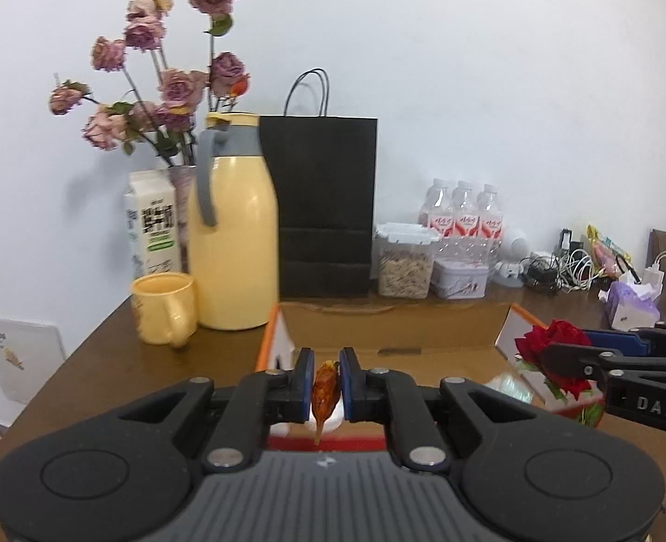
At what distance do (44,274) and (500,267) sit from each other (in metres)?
1.175

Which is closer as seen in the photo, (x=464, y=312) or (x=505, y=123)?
(x=464, y=312)

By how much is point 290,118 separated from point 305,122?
2.8cm

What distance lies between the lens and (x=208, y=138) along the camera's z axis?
0.389 meters

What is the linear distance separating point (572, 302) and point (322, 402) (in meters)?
0.756

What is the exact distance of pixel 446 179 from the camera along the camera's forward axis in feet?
2.379

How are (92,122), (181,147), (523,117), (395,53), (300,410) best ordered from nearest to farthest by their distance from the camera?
(300,410)
(92,122)
(181,147)
(395,53)
(523,117)

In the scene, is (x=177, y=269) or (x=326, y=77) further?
(x=326, y=77)

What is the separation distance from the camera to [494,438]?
0.062 meters

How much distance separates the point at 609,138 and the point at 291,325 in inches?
40.58

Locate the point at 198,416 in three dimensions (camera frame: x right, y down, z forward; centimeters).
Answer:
(-3.5, 3.7, 7.9)

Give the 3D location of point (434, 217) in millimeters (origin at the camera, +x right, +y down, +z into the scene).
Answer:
(217, -114, 708)

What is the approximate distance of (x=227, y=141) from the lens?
0.441 m

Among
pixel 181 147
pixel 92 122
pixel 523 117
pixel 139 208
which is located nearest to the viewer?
pixel 92 122

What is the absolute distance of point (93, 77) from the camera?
56.5 centimetres

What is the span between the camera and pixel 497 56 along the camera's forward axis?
641 millimetres

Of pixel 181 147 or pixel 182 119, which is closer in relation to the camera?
pixel 182 119

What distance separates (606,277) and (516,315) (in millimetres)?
559

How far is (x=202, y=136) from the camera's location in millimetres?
389

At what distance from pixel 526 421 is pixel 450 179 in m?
0.736

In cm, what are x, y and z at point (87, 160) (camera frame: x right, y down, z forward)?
(-57.1, -25.9, 62.5)

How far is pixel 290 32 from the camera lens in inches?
23.49

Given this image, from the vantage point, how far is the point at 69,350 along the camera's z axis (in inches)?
29.72
